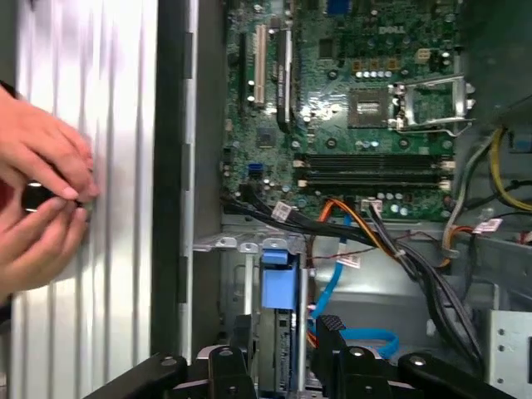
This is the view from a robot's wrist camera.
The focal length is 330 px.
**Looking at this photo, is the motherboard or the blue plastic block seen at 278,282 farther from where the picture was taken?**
motherboard

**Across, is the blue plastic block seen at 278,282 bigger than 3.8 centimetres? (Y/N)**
N

